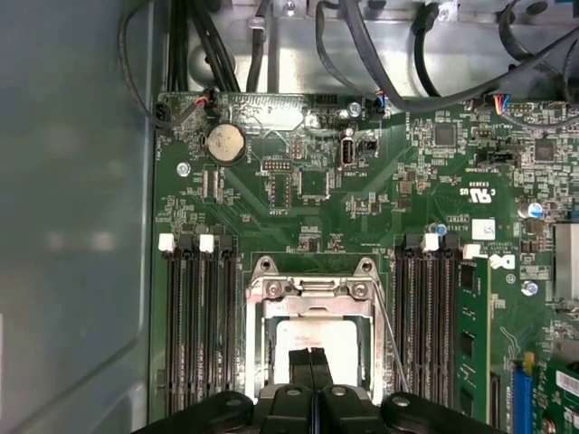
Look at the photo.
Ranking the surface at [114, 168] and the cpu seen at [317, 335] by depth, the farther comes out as the cpu seen at [317, 335].
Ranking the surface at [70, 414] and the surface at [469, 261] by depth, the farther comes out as the surface at [469, 261].
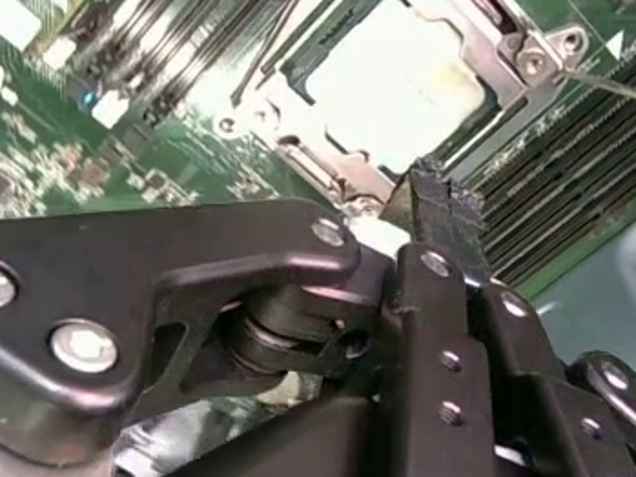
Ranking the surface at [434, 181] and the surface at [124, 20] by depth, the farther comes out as the surface at [124, 20].
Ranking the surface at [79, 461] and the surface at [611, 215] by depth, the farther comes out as the surface at [611, 215].
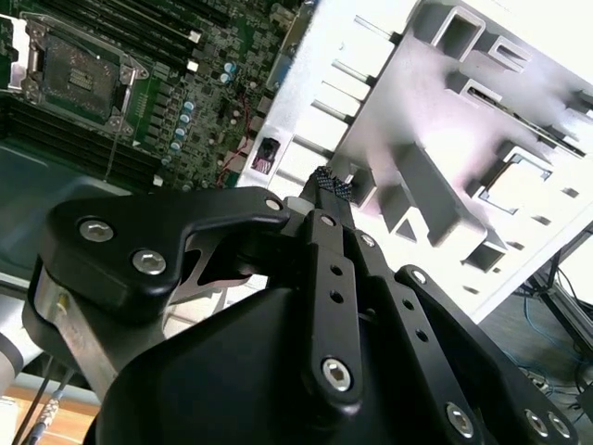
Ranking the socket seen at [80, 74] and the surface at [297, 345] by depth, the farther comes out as the socket seen at [80, 74].
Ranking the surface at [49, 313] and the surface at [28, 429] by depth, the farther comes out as the surface at [28, 429].
